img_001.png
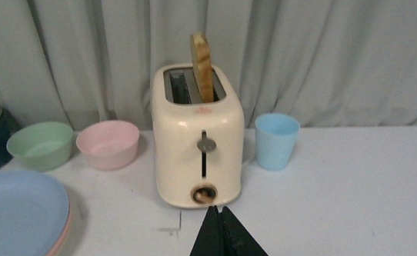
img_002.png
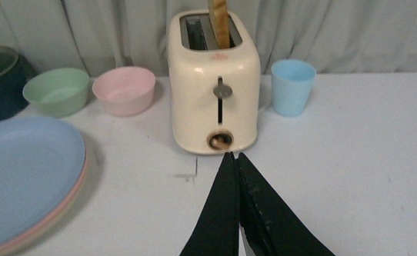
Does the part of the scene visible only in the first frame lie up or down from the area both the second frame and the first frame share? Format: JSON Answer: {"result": "up"}
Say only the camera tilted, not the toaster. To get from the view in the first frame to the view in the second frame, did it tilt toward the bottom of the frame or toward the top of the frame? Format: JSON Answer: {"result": "toward the bottom of the frame"}
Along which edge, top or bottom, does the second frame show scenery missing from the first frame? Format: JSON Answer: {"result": "bottom"}
